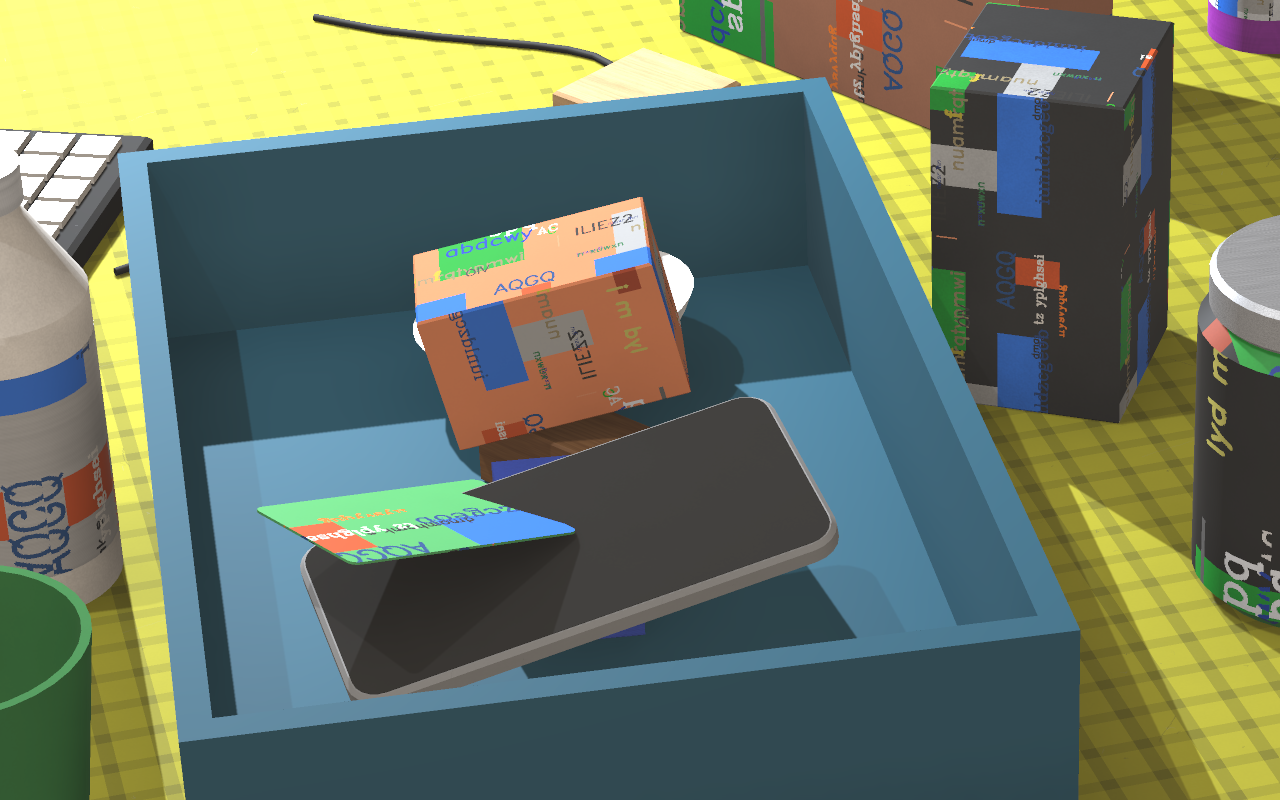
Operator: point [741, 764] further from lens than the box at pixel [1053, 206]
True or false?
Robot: false
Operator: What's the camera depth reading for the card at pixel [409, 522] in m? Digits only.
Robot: 1.27
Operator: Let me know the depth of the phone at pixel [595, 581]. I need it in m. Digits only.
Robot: 1.26
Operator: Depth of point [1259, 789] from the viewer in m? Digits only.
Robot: 1.24
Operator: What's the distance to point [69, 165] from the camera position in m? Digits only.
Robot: 1.60
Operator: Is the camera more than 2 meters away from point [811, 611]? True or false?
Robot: false
